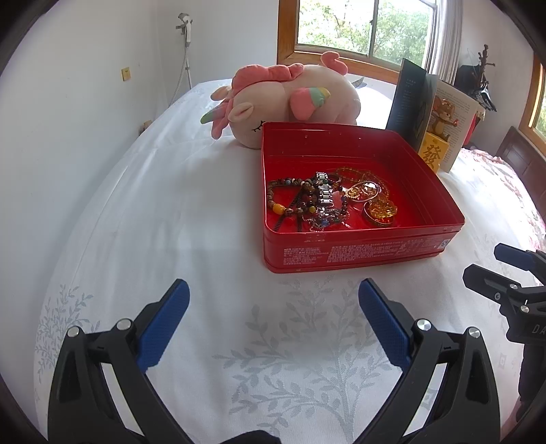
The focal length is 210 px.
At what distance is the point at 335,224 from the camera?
0.854ft

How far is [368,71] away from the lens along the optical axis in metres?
1.355

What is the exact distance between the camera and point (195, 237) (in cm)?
25.0

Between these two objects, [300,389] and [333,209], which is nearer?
[300,389]

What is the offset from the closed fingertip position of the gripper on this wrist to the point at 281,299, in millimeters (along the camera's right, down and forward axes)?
(8, 40, 71)

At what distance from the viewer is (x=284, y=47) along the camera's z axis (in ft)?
4.035

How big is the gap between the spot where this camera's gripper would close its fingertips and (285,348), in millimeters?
88

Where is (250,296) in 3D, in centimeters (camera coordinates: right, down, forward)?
(-2.3, 7.3, 20.3)

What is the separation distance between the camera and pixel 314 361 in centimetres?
15.9

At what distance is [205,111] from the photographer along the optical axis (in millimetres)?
547

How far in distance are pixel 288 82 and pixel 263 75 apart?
0.052m

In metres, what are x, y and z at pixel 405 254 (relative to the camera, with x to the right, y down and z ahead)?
(0.154, 0.035, 0.209)

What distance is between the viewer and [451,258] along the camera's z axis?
0.727 feet

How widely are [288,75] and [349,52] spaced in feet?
5.596

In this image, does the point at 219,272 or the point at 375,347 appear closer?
the point at 375,347

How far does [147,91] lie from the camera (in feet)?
3.589

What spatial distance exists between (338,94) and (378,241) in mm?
297

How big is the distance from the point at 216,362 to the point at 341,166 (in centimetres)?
33.8

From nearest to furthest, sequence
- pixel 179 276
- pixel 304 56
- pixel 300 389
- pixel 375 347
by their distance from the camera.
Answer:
1. pixel 300 389
2. pixel 375 347
3. pixel 179 276
4. pixel 304 56

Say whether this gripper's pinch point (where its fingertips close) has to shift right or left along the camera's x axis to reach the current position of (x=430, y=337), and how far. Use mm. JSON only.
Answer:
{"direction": "right", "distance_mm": 60}

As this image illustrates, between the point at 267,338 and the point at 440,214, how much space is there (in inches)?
10.94

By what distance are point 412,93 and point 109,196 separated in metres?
0.613

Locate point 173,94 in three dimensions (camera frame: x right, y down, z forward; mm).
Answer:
(-822, -1064, 1329)

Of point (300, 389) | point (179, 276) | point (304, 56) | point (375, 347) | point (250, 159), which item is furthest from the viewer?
point (304, 56)

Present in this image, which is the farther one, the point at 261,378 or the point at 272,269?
the point at 272,269

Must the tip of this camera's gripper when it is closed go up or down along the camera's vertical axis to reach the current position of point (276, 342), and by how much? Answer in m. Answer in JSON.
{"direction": "down", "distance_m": 0.074}

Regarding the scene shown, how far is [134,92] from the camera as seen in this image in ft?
3.174
